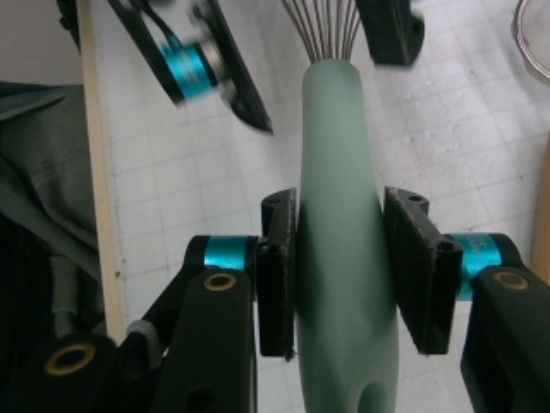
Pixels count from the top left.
camera depth of the spot at pixel 64,59 - 107 cm
spatial distance the spot at pixel 327,374 to the spot at pixel 323,207 - 3 cm
the spot at pixel 2,370 camera distance - 24 cm
the spot at pixel 334,391 depth from viewpoint - 7 cm
the spot at pixel 210,222 depth (from camera) - 20 cm
sensor-to-spot at pixel 145,245 distance - 20 cm
range to the spot at pixel 327,374 - 7 cm
